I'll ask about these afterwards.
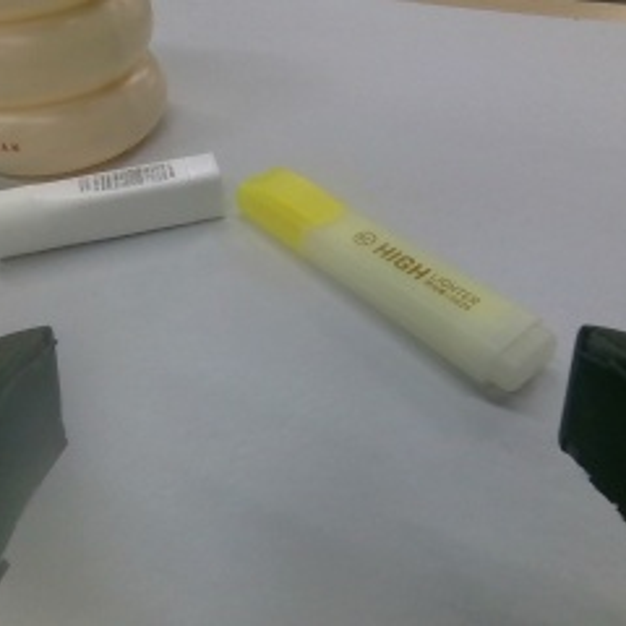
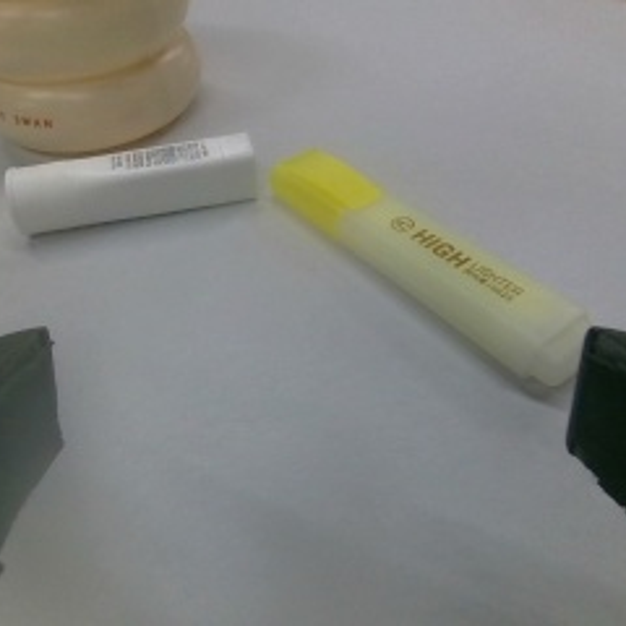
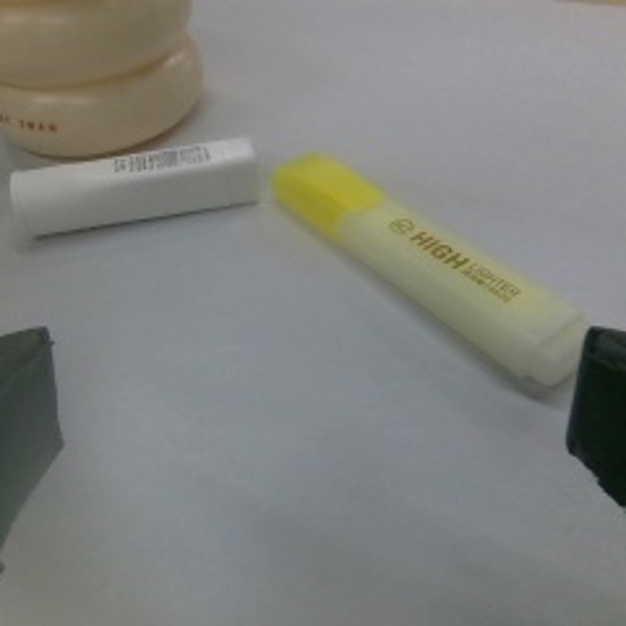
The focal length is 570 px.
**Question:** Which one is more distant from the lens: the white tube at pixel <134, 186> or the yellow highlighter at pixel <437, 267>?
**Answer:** white tube

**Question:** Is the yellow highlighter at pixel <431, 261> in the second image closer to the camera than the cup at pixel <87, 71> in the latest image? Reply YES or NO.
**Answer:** YES.

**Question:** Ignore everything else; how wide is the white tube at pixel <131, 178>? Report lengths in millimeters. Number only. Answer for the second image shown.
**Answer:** 23

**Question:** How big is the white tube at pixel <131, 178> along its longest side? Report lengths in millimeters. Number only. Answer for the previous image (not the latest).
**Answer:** 86

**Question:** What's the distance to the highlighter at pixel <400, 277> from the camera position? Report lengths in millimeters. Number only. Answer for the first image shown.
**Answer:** 168

